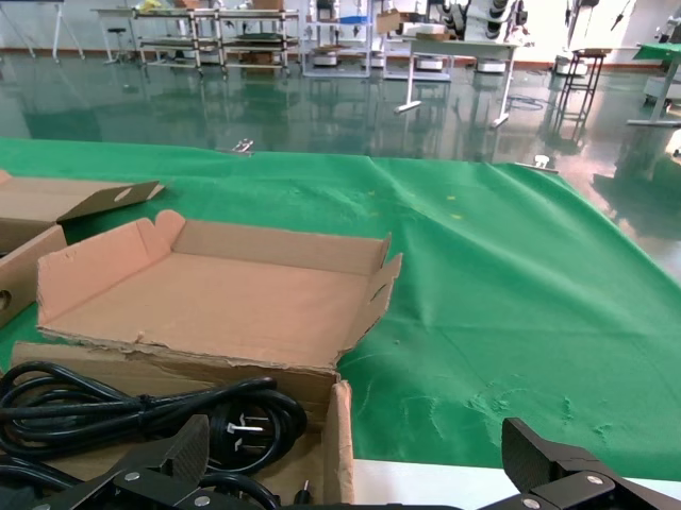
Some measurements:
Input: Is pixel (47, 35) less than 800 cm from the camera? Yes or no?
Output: Yes.
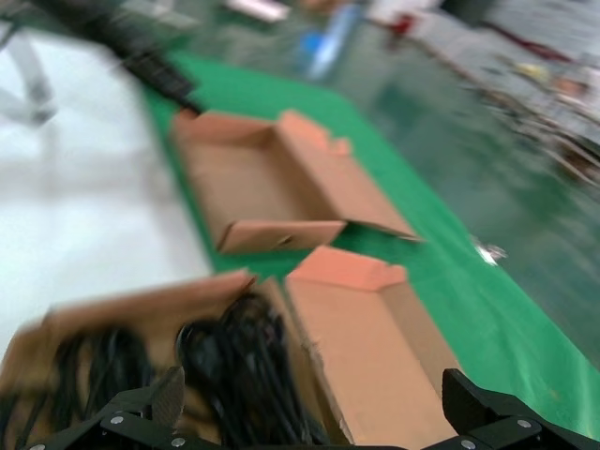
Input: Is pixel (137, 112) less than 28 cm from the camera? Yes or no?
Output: No.
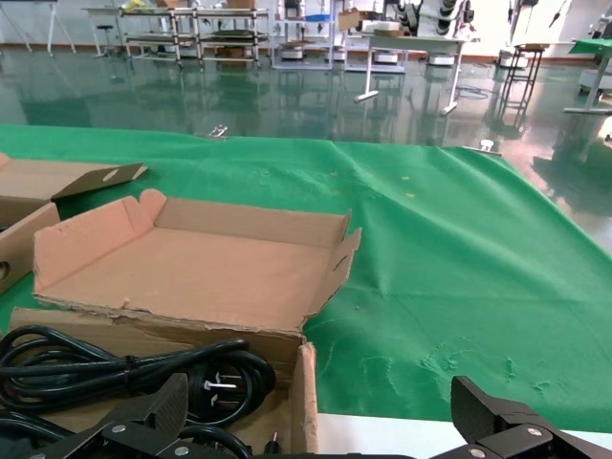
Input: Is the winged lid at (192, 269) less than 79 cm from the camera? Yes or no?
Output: Yes.
